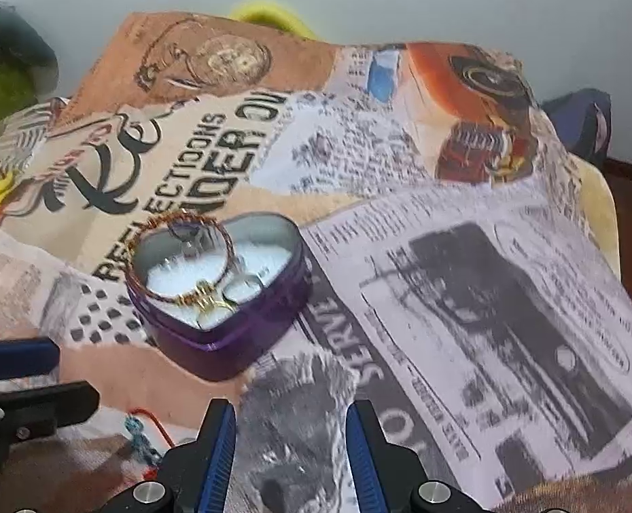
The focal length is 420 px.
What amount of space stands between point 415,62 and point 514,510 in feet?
2.28

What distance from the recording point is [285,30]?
1.29 m

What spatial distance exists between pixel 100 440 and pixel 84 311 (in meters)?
0.10

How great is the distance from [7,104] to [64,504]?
177.0cm

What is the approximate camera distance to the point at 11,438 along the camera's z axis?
0.10 meters

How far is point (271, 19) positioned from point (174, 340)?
1376 millimetres

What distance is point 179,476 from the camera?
79 millimetres

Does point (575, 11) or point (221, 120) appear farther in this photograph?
point (575, 11)

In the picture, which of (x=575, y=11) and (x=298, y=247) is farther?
(x=575, y=11)

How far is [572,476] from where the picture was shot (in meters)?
0.14

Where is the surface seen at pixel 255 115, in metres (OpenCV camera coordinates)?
(-0.056, -0.138, 0.389)

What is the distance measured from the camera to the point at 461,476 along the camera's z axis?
0.14m

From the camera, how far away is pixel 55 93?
1.49m

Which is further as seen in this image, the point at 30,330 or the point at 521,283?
the point at 521,283

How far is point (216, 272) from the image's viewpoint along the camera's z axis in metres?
0.22

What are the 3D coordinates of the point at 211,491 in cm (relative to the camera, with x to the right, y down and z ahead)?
(-2.1, 4.9, 7.6)

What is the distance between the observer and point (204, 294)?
0.21 meters

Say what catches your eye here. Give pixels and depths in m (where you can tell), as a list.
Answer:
- purple heart-shaped tin [230, 337]: 0.181 m
- red-and-gold bangle [189, 224]
- bedspread [469, 296]: 0.227 m
